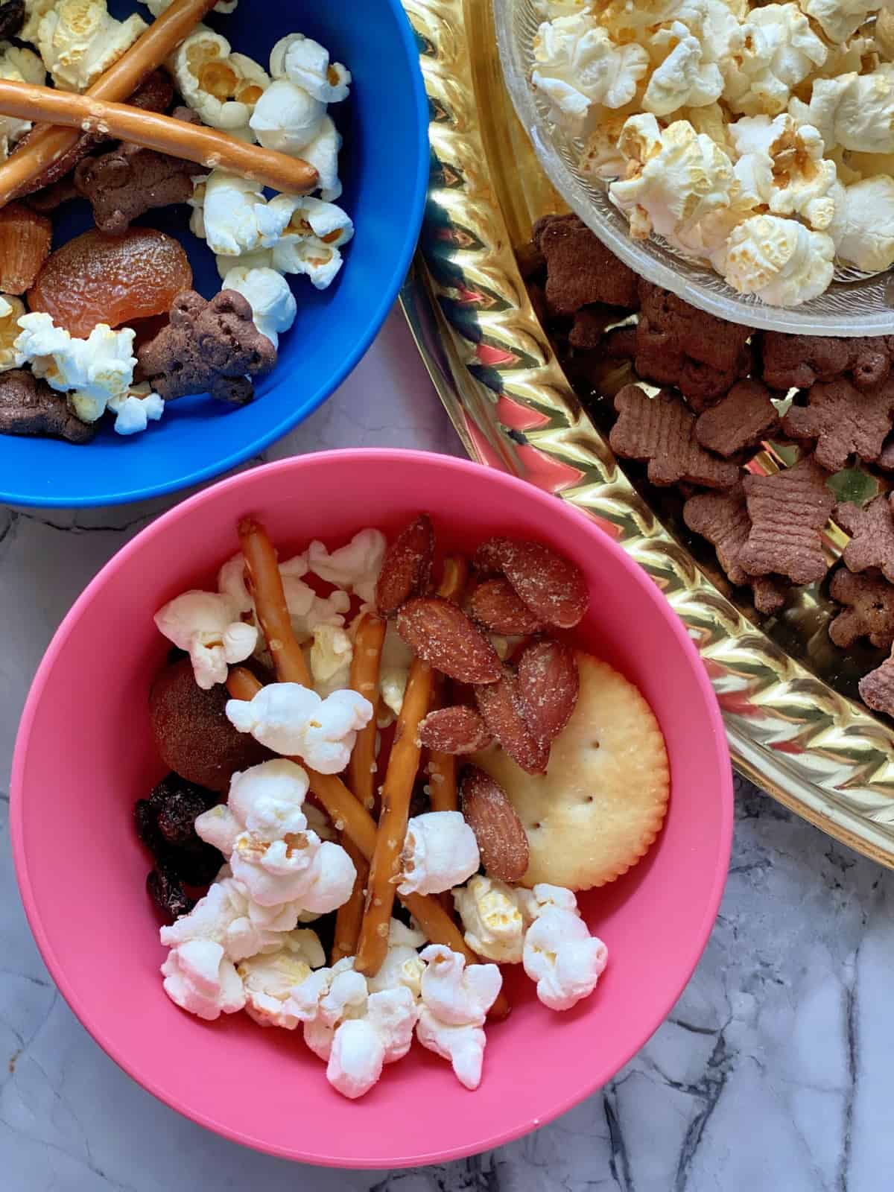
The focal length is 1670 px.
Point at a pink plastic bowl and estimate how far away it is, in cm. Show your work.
Pixel: (119, 766)
Edge pixels: (24, 713), (697, 957)
Size in pixels = sqrt((697 - 24)^2 + (957 - 713)^2) = 716 px
True size ≈ 13.8 cm
Distance from the camera = focal length * true size / size in pixels = 1670 * 13.8 / 716 = 32.2 cm
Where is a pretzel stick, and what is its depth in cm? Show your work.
Pixel: (399, 796)
Edge pixels: (363, 971), (453, 557)
Size in pixels = sqrt((453 - 363)^2 + (971 - 557)^2) = 424 px
True size ≈ 8.3 cm
Distance from the camera = focal length * true size / size in pixels = 1670 * 8.3 / 424 = 32.7 cm
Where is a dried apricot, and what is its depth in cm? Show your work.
Pixel: (111, 279)
Edge pixels: (27, 299), (188, 261)
Size in pixels = sqrt((188 - 27)^2 + (299 - 261)^2) = 165 px
True size ≈ 3.5 cm
Distance from the camera = focal length * true size / size in pixels = 1670 * 3.5 / 165 = 35.4 cm
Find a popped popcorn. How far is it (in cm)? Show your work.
Pixel: (303, 723)
Edge pixels: (226, 709), (363, 727)
Size in pixels = sqrt((363 - 226)^2 + (727 - 709)^2) = 138 px
True size ≈ 2.6 cm
Distance from the camera = focal length * true size / size in pixels = 1670 * 2.6 / 138 = 31.5 cm
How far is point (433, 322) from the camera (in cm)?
35.6
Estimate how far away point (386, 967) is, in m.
0.331
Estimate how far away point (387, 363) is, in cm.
36.6
